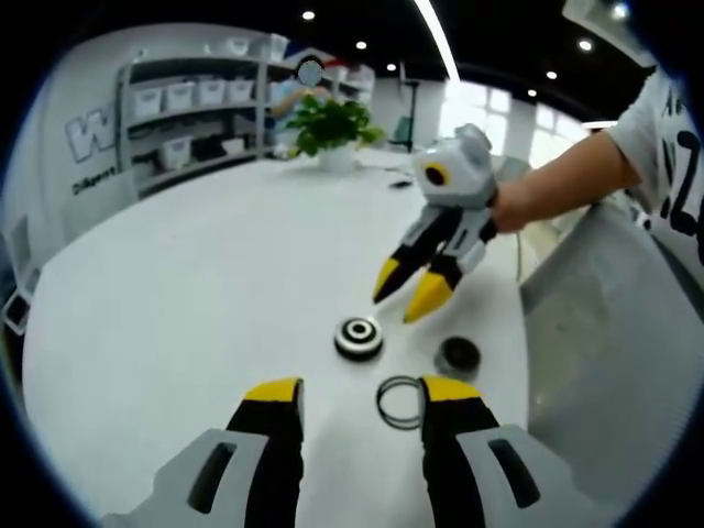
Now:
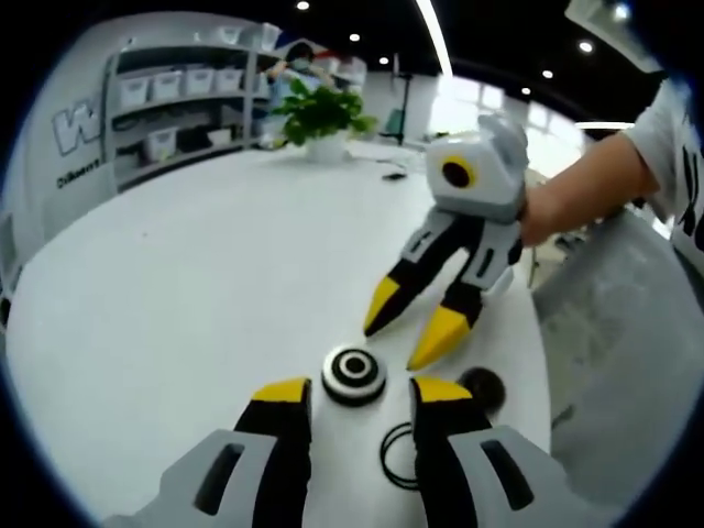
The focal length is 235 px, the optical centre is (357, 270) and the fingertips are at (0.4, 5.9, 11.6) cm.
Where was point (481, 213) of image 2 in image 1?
[457, 204]
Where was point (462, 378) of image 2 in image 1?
[444, 344]
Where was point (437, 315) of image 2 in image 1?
[424, 279]
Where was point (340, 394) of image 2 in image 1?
[347, 350]
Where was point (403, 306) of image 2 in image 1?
[403, 280]
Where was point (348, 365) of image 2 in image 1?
[353, 328]
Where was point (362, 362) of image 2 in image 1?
[364, 327]
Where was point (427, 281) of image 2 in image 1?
[422, 262]
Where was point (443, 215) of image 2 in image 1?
[433, 209]
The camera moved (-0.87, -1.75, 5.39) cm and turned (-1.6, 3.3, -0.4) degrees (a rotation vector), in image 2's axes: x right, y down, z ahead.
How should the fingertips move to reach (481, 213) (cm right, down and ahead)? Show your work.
Match in image 1: (457, 204)
Lens distortion: too large to triangulate
Depth by eye ~ 16.1 cm
Right of the camera ~ 9.6 cm
Down from the camera ~ -4.4 cm
Offset = (right, down, depth) - fingertips = (9.6, -4.4, 16.1) - (0.4, 5.9, 11.6) = (9.2, -10.3, 4.5) cm
Would the fingertips close on that exact spot? no
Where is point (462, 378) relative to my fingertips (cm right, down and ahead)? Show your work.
Match in image 1: (444, 344)
Lens distortion: too large to triangulate
Depth by eye ~ 14.0 cm
Right of the camera ~ 7.4 cm
Down from the camera ~ 7.6 cm
Offset = (right, down, depth) - fingertips = (7.4, 7.6, 14.0) - (0.4, 5.9, 11.6) = (7.0, 1.7, 2.4) cm
Would the fingertips close on that exact spot? no
